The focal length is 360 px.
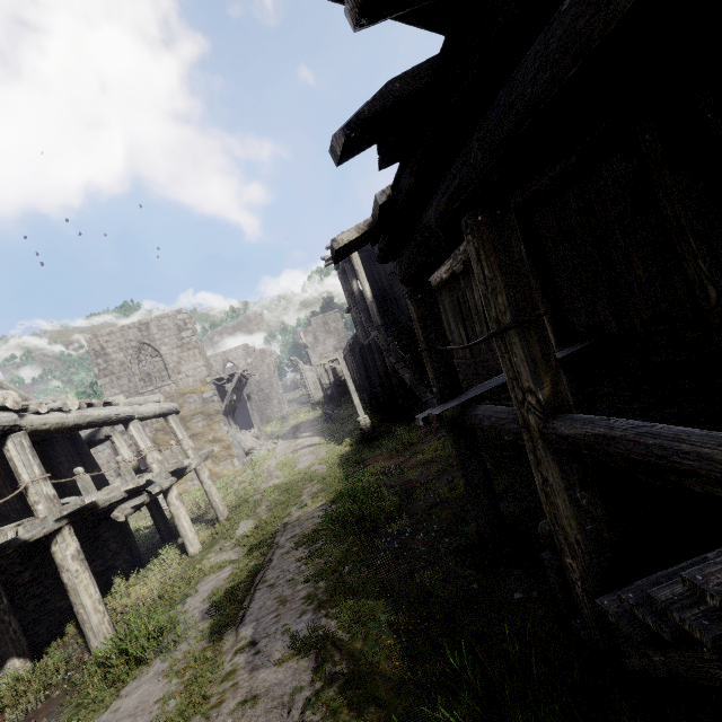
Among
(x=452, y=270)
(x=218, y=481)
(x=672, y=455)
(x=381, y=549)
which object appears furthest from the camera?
(x=218, y=481)

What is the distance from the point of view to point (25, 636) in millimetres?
7914

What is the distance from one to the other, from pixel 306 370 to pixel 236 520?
3239cm

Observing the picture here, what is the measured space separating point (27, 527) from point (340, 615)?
5.98 m

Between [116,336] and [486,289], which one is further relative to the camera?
[116,336]

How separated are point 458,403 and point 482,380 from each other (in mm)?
4764

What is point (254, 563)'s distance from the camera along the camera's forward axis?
8.09m

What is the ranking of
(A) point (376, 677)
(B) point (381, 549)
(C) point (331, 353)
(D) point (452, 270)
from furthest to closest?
(C) point (331, 353) → (D) point (452, 270) → (B) point (381, 549) → (A) point (376, 677)

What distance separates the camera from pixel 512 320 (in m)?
2.98

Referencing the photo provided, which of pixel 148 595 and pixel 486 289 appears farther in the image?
pixel 148 595

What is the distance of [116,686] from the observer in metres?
5.28

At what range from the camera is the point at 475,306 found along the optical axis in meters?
8.21

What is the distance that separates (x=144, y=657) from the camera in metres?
5.41

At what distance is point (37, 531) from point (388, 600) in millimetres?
6466

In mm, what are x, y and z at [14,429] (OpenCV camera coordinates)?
(-6978, 1373, 7262)

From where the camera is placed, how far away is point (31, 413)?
837cm

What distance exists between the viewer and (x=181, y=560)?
11062mm

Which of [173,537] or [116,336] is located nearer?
[173,537]

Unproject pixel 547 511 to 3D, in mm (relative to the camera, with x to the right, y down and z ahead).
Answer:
(1630, 1315, 3152)

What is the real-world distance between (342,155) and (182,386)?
23487 mm

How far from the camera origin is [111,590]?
9672 mm

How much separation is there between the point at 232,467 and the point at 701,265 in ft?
78.4

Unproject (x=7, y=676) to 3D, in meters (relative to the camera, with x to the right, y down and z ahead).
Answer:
(-6.41, 5.72, 6.55)
